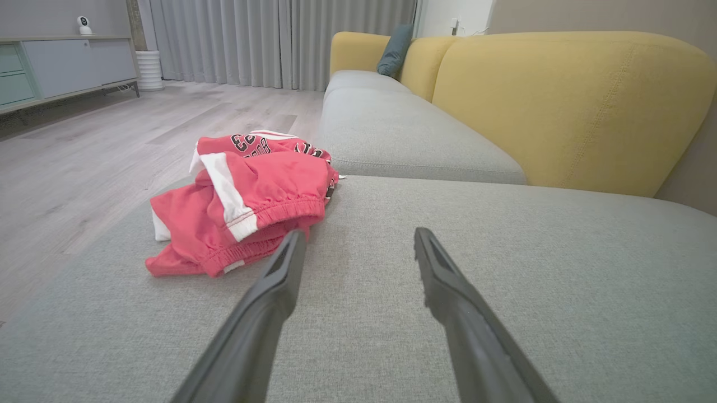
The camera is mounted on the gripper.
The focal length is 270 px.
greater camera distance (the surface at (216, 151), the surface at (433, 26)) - the surface at (433, 26)
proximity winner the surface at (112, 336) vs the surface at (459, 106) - the surface at (112, 336)
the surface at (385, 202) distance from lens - 38.9 cm
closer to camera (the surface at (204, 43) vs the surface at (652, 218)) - the surface at (652, 218)
